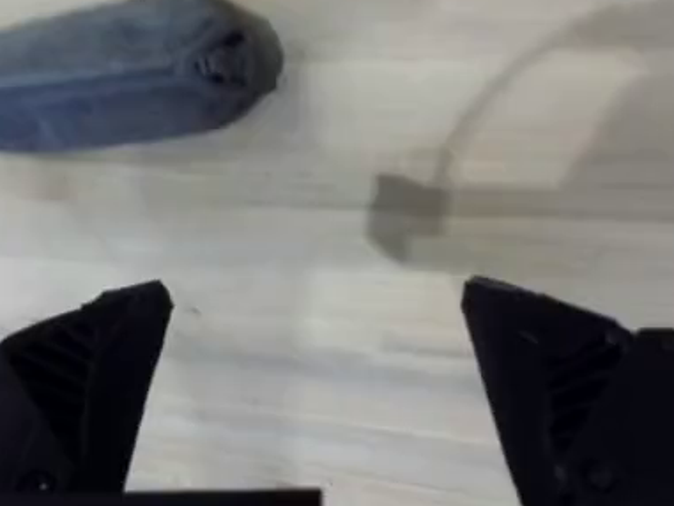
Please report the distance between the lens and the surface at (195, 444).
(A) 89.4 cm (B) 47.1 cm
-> B
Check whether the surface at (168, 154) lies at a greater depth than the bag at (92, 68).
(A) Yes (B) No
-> A
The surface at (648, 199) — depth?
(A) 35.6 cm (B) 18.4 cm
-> A
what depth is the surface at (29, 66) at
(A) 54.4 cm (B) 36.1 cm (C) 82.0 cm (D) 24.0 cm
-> B
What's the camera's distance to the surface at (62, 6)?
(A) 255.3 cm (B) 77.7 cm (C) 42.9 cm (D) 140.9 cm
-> C
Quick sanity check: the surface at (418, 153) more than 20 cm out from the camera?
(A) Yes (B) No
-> A
